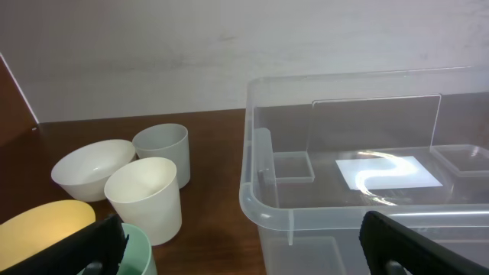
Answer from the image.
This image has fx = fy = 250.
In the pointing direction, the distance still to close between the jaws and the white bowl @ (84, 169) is 26.8 cm.
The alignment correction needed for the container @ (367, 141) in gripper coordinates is 20.0 cm right and 11.1 cm down.
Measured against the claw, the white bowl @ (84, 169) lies left.
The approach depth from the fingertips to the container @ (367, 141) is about 29.0 cm.
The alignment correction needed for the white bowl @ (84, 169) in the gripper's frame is 26.4 cm left and 15.1 cm down.
